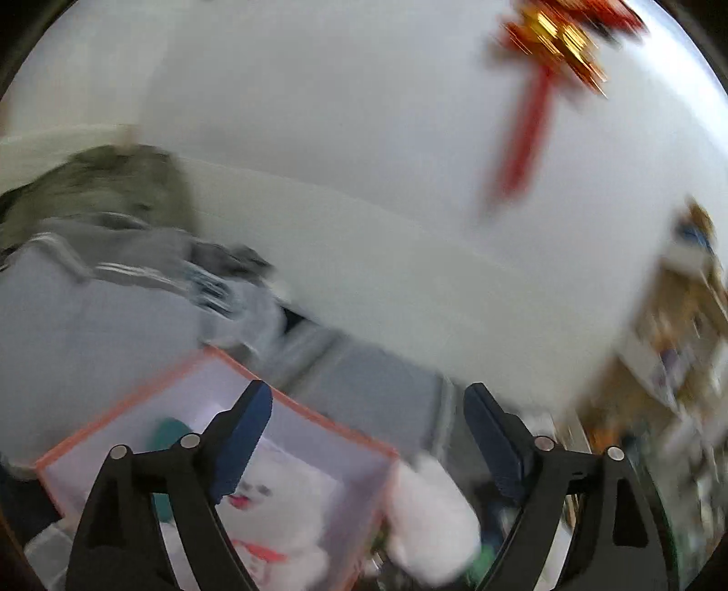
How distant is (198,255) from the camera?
0.608 m

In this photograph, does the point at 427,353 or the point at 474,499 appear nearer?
the point at 474,499

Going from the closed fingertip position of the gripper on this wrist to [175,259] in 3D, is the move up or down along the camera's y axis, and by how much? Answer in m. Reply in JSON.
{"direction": "up", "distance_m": 0.129}

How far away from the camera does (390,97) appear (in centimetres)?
56.1

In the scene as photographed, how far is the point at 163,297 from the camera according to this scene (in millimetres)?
321

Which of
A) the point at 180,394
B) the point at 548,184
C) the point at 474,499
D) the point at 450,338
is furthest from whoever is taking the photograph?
the point at 450,338

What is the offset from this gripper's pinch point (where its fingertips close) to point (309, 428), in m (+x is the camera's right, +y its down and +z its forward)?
(-0.075, 0.134, 0.231)

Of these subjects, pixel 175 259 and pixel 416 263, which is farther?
pixel 416 263

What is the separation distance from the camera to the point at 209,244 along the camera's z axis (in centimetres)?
64.5

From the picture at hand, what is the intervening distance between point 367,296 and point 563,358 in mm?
601

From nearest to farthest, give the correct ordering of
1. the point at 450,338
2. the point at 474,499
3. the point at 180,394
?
the point at 180,394 → the point at 474,499 → the point at 450,338

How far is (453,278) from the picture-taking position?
67.9 centimetres

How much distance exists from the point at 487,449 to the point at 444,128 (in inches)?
27.39

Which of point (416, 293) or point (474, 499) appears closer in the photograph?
point (474, 499)

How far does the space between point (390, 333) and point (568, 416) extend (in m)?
0.672

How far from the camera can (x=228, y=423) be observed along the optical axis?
0.254 feet

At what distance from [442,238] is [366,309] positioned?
0.279 m

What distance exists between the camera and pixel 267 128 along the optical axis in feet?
2.188

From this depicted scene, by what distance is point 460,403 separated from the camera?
2.177 ft

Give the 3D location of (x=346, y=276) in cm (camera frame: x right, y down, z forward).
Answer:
(-4.7, -8.6, 75.3)

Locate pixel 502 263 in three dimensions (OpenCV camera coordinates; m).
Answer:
(0.345, -0.111, 0.631)

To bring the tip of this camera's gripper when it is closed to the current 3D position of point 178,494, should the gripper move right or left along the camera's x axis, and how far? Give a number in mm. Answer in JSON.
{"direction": "left", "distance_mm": 45}

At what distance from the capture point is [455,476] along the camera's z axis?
1.491ft

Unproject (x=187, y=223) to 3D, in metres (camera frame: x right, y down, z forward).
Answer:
(-0.596, -0.285, 0.787)

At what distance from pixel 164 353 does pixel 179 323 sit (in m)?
0.050

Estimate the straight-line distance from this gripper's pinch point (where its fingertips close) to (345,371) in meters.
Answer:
0.530

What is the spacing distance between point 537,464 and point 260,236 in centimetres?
85.0
